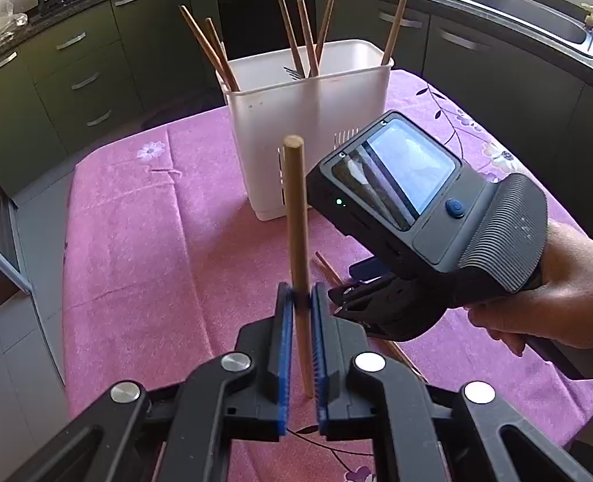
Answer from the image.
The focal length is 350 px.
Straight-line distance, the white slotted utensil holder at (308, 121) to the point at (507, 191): 169 millimeters.
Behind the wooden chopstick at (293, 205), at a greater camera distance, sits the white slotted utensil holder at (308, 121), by 174 millimeters.
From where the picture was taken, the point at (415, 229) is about 161 millimeters away.
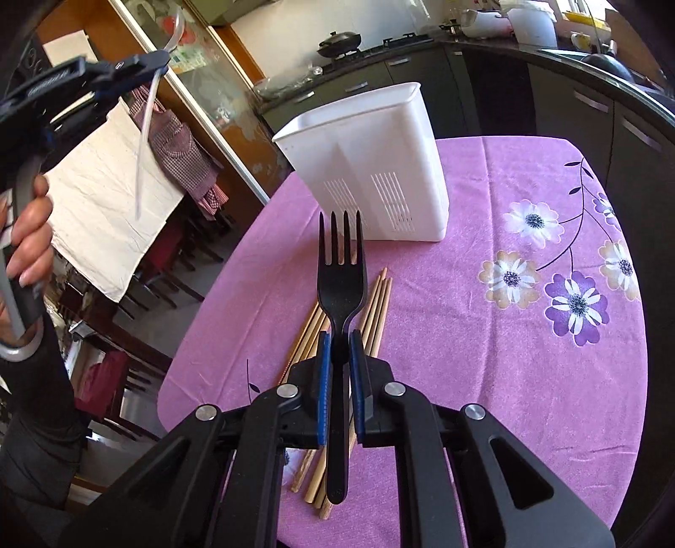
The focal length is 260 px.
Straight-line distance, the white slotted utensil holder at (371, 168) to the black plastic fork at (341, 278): 124 millimeters.
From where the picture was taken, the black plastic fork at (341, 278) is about 136 millimeters away.
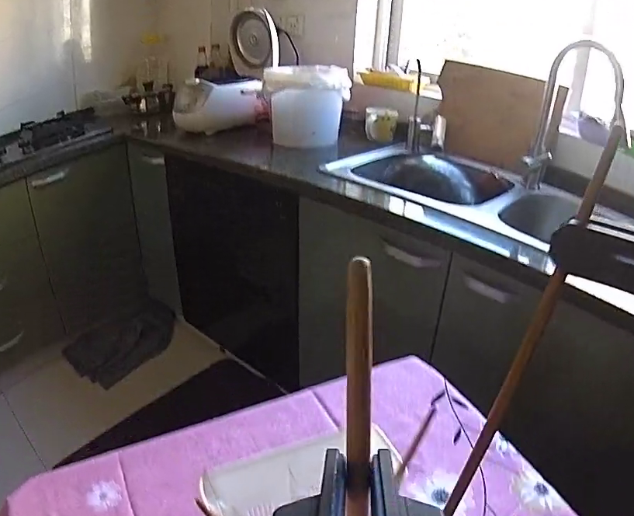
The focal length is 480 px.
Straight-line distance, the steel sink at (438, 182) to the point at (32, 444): 1476 millimeters.
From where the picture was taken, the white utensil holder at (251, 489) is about 311 millimeters away.
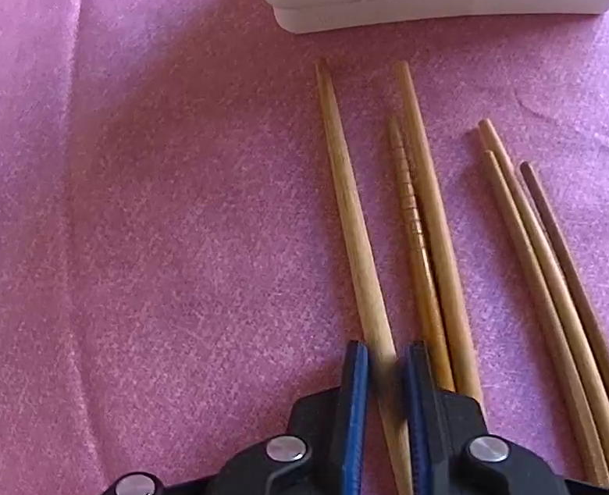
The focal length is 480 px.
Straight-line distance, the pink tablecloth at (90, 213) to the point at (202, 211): 39 millimeters.
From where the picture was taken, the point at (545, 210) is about 129 millimeters away.
